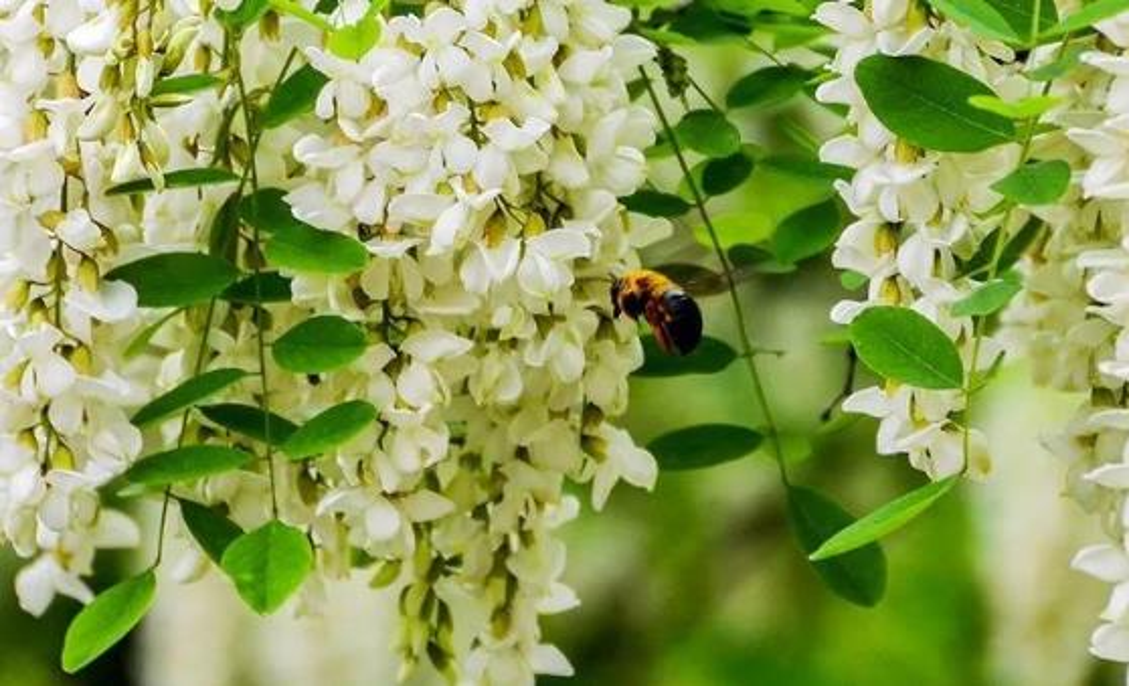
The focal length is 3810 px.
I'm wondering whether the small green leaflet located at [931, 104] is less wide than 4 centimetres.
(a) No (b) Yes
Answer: b
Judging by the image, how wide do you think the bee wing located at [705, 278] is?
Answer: 0.7 centimetres
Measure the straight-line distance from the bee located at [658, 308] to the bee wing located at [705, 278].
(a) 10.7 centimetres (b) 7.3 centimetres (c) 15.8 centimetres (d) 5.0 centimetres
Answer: d
